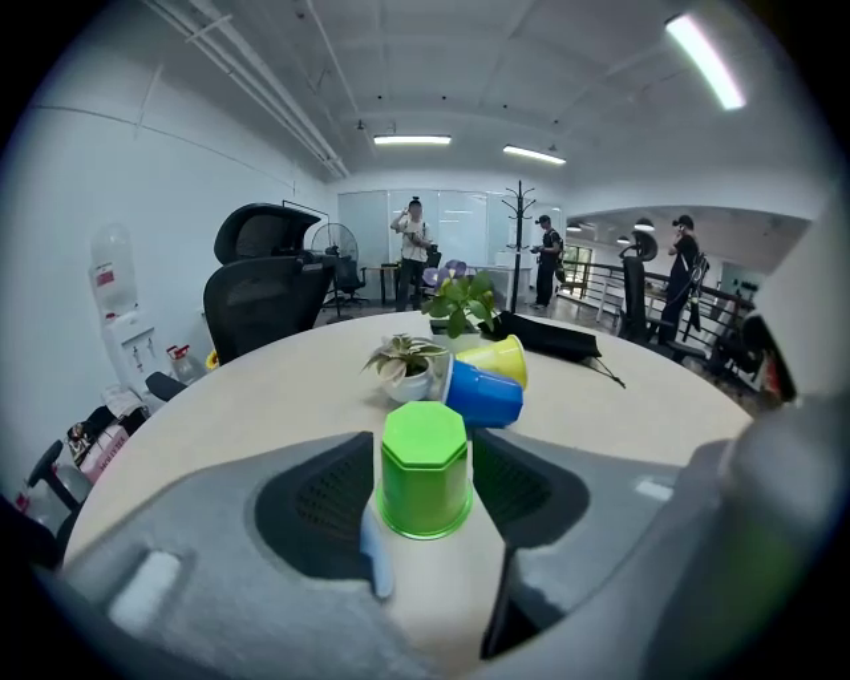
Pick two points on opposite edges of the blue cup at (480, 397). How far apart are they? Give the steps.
True size: about 5.7 cm
Edge pixels: (469, 427), (490, 372)
Size in pixels = sqrt((490 - 469)^2 + (427 - 372)^2) = 59 px
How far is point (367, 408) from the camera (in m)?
0.23
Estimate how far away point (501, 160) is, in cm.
336.6
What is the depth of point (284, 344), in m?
0.40
